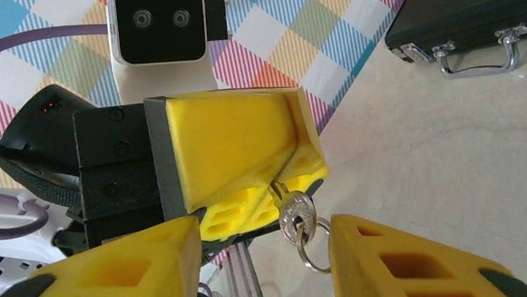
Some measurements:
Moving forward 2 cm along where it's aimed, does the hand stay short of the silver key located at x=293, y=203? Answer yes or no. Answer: no
